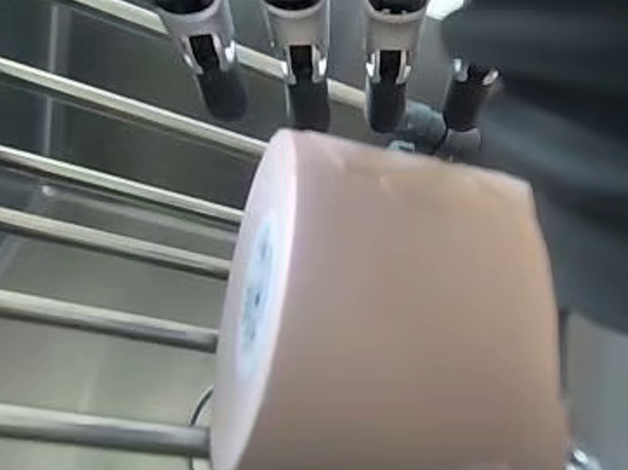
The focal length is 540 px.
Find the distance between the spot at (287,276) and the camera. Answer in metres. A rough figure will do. About 0.10 metres from the camera.
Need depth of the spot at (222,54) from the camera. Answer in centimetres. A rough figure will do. 15 centimetres from the camera.
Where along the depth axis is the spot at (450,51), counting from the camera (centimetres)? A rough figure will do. About 6 centimetres.
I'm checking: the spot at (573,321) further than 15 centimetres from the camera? no
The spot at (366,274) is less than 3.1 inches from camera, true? no
